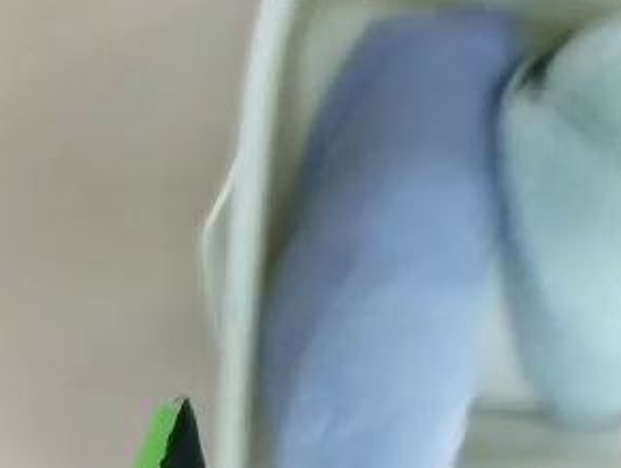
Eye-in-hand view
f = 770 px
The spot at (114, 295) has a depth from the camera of 36.0 cm.
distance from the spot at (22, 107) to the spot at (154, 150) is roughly 6.5 cm
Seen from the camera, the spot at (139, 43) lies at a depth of 32.9 cm.
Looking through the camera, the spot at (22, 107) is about 33.4 cm away.
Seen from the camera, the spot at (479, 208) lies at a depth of 25.0 cm.
